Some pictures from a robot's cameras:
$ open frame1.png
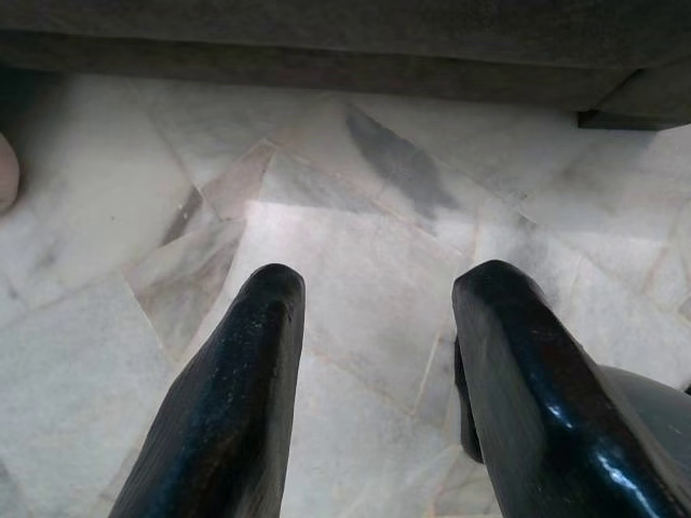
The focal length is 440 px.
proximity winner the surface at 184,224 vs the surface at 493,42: the surface at 493,42
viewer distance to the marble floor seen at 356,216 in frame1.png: 66.5 centimetres
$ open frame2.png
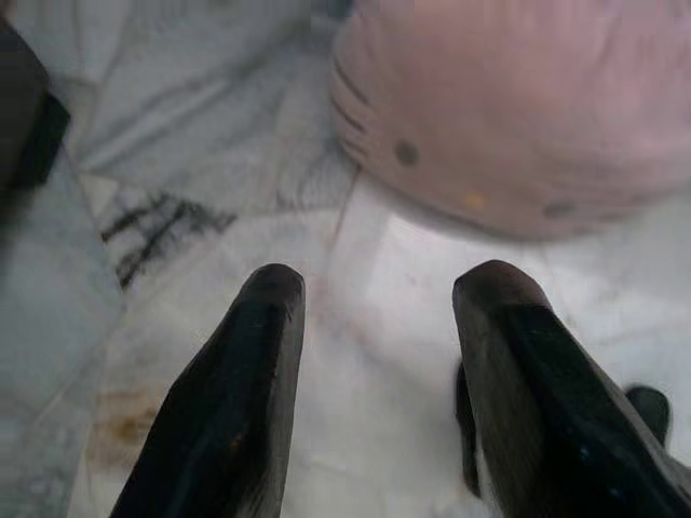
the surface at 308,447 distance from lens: 61.2 centimetres
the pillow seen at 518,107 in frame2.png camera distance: 40.8 centimetres
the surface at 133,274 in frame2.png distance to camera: 65.1 centimetres
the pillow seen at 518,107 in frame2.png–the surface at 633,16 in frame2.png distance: 10.8 centimetres
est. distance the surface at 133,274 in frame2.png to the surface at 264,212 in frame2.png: 21.6 centimetres
